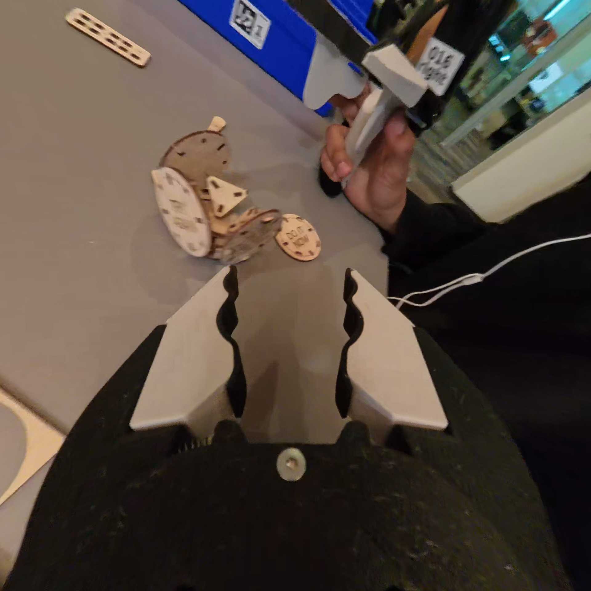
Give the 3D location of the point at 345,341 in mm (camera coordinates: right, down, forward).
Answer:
(47, 43, 233)

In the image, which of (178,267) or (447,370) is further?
(178,267)

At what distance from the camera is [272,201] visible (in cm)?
24.9

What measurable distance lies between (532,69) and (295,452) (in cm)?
427.3

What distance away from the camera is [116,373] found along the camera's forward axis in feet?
0.240

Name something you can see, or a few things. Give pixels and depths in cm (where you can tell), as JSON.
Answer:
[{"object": "pale wooden slotted-disc assembly", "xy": [204, 204]}, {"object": "grey bench", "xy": [80, 191], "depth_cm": 16.0}, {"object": "white cable", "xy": [464, 281]}]

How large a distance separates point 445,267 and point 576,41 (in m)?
4.016

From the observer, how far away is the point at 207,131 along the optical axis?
0.151 metres

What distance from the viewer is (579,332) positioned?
18.1 centimetres

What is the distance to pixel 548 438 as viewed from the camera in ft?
0.552

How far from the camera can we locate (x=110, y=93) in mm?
196

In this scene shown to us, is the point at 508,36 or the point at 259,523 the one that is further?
the point at 508,36

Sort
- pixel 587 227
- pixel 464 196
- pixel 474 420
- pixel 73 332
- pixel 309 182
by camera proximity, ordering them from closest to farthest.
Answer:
pixel 474 420 < pixel 73 332 < pixel 587 227 < pixel 309 182 < pixel 464 196

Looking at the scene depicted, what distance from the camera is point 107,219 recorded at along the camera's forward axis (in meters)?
0.163

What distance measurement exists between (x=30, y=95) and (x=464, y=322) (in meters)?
0.385

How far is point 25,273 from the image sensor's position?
13.1 centimetres

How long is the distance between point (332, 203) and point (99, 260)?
0.797ft

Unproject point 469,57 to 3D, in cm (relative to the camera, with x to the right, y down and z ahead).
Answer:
(15.1, -20.7, 21.5)
